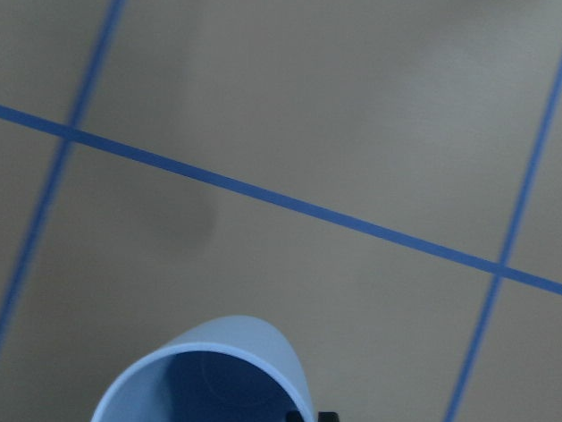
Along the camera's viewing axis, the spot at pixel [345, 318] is 0.384 meters out.
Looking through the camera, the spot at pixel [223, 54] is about 0.359 meters away.
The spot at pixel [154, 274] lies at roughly 0.362 meters from the camera.
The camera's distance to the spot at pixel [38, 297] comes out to 0.351 meters.
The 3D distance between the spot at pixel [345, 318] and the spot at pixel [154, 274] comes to 0.177 meters.
